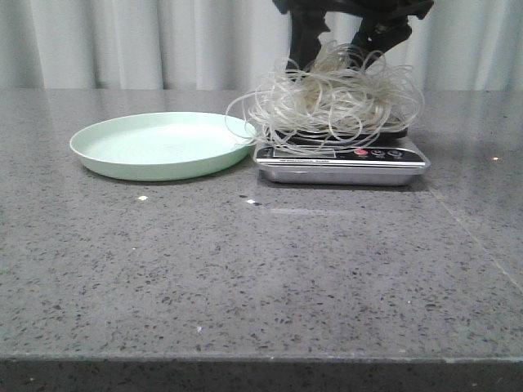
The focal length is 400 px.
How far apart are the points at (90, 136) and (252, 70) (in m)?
0.422
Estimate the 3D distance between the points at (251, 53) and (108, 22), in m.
0.286
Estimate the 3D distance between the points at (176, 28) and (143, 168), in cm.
54.3
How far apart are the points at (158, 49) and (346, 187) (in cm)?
56.0
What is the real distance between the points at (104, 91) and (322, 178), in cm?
64.1
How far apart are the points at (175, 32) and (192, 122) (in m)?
0.371
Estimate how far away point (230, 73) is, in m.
0.808
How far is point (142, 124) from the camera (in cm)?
48.5
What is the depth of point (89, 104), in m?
0.785
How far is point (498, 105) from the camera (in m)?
0.810
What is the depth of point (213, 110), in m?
0.779
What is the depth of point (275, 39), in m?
0.728
